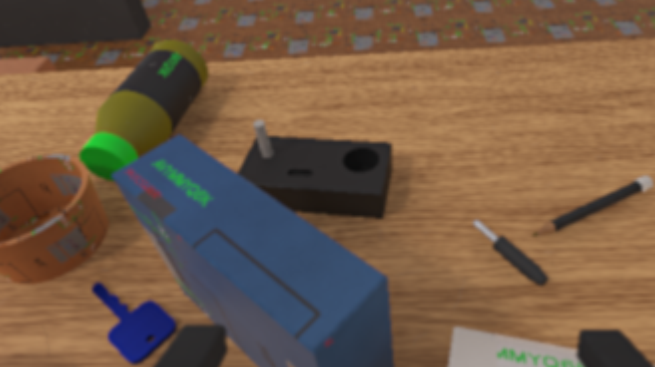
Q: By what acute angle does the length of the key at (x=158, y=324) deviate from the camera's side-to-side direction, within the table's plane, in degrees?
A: About 42°
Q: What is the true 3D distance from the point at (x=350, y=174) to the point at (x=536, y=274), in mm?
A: About 115 mm
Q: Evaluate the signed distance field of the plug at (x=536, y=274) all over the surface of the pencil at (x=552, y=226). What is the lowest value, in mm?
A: About 13 mm
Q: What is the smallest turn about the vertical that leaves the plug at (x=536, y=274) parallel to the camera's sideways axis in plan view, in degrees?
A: About 59°
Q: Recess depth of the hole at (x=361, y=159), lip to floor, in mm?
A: About 16 mm
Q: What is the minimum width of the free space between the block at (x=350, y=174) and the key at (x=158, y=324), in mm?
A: About 73 mm
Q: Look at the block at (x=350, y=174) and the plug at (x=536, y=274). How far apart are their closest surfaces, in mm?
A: About 52 mm
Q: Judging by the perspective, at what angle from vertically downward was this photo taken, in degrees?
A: About 45°
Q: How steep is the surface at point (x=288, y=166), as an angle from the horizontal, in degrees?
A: About 4°
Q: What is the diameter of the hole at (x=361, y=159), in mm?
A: About 23 mm
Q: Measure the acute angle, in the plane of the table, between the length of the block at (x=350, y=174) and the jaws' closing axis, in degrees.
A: About 8°
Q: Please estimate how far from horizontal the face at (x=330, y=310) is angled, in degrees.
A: About 0°
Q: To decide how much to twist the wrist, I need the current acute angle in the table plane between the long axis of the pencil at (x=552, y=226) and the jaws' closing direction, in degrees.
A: About 26°
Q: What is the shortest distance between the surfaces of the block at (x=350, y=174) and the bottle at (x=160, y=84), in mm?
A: About 66 mm
